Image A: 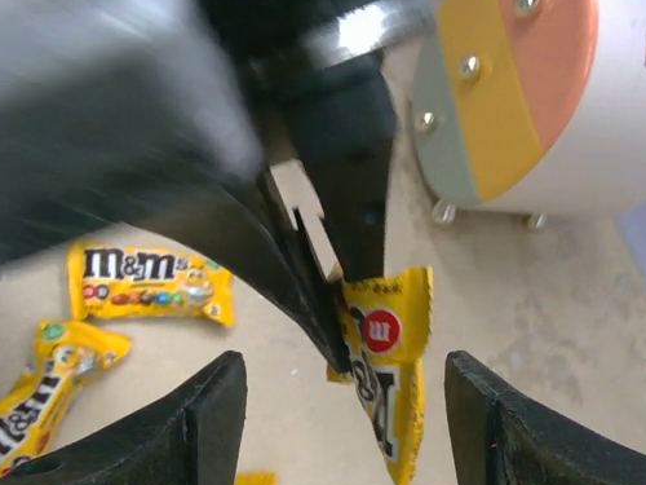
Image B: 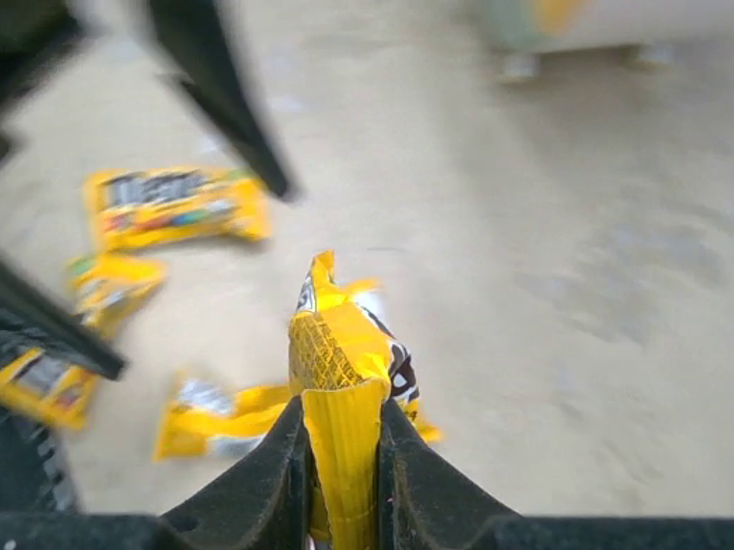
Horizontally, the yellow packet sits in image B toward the left.
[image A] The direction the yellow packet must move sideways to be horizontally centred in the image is right.
